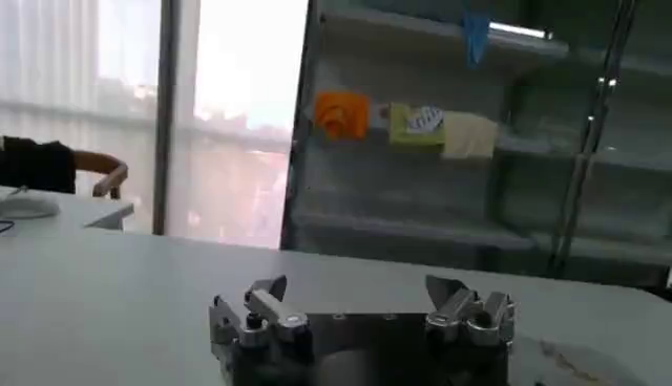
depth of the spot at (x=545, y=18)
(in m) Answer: 1.472 metres.
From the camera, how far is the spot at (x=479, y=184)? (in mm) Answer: 1646 millimetres.
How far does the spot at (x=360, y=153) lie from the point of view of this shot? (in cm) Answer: 159.2 centimetres.
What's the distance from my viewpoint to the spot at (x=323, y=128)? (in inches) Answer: 47.3 inches.
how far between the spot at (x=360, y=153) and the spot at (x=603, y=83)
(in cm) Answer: 90.7 centimetres.
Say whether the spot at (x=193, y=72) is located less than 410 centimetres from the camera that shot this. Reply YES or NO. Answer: YES.
